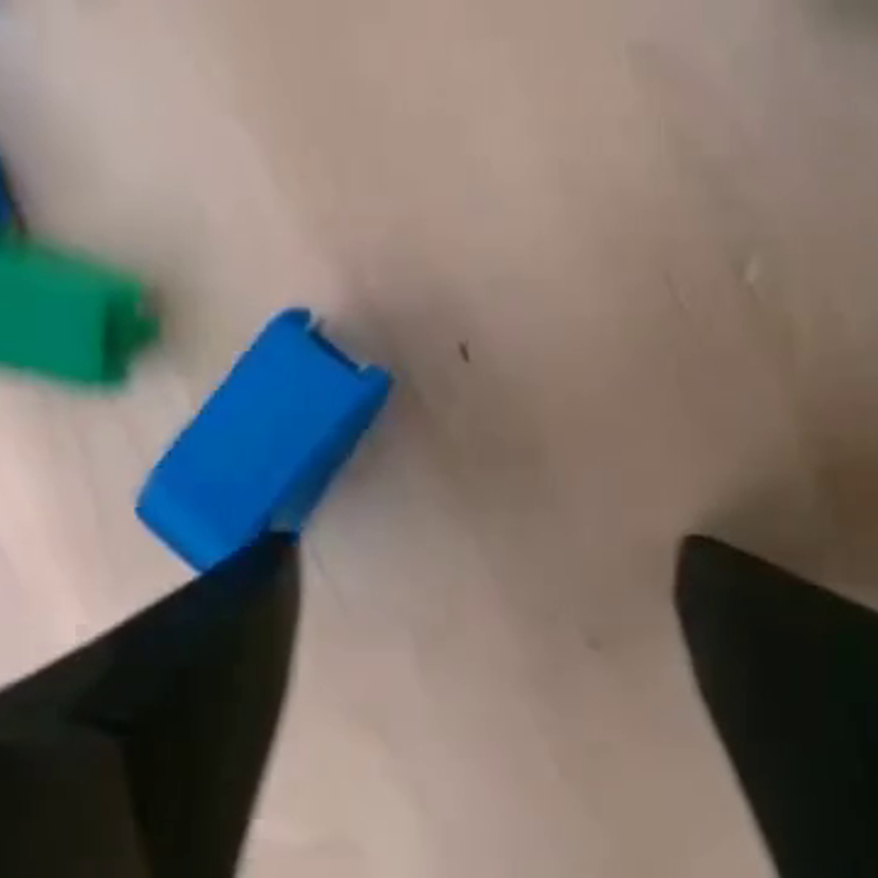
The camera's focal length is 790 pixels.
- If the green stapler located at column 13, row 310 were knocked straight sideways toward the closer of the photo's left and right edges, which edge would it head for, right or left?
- Left.
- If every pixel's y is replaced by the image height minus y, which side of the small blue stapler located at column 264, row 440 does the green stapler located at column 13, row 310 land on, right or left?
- Left.
